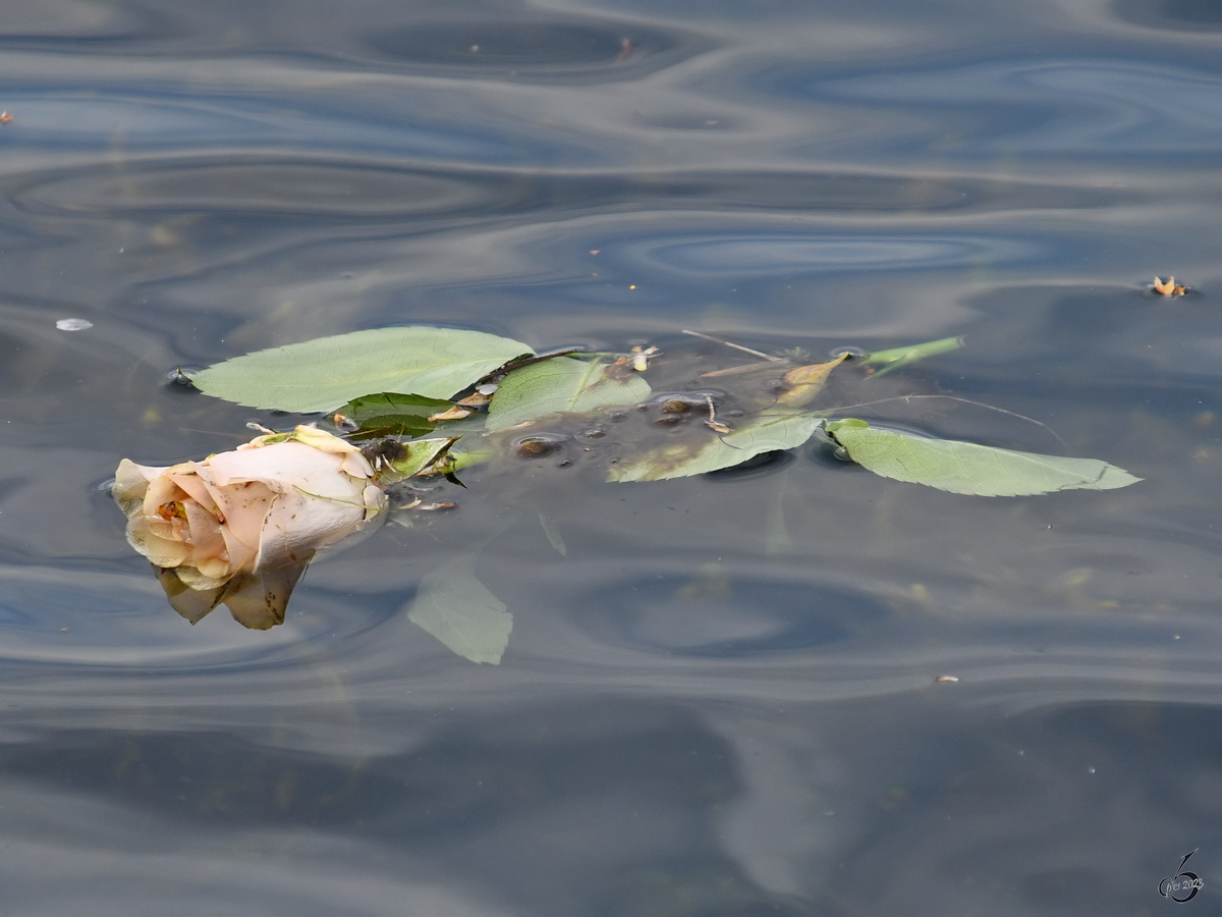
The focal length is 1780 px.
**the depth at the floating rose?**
393 mm

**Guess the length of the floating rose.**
56 mm

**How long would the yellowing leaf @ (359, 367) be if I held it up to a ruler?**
86 mm

